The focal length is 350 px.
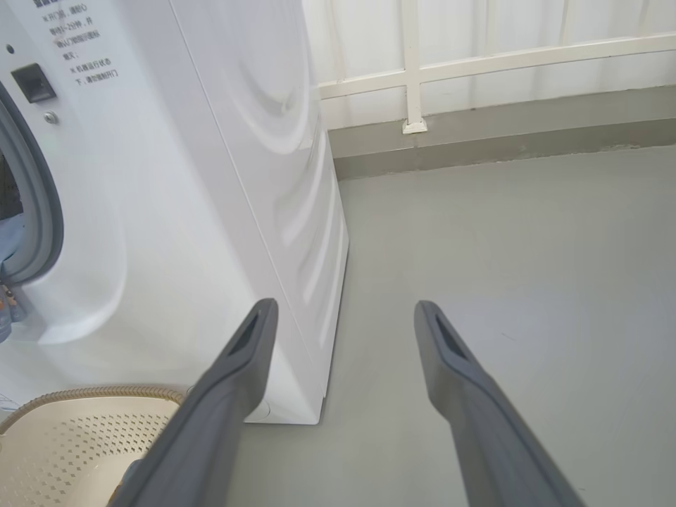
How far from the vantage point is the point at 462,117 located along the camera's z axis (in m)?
0.895

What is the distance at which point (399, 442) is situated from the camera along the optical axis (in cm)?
39.3

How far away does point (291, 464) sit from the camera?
402 millimetres

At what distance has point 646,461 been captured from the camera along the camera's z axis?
324 mm

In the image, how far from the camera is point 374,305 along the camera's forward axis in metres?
0.562

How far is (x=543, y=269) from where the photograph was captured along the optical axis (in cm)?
54.2

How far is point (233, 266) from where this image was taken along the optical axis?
25.4cm

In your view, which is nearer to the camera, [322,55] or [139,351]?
[139,351]

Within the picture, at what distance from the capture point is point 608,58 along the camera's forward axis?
0.814 metres

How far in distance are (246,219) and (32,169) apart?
160mm

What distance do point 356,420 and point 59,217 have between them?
375 mm

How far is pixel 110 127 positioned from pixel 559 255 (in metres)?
0.609

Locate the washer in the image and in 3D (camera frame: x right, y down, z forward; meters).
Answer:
(202, 175), at (-0.085, -0.048, 0.215)

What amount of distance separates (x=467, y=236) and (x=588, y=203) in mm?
234

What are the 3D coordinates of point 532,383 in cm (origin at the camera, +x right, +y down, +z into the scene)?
(23.1, 15.5, 41.2)

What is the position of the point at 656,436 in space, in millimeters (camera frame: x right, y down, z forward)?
(321, 185, 338)

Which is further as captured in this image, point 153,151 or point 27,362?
point 27,362

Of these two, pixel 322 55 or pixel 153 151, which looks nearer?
pixel 153 151
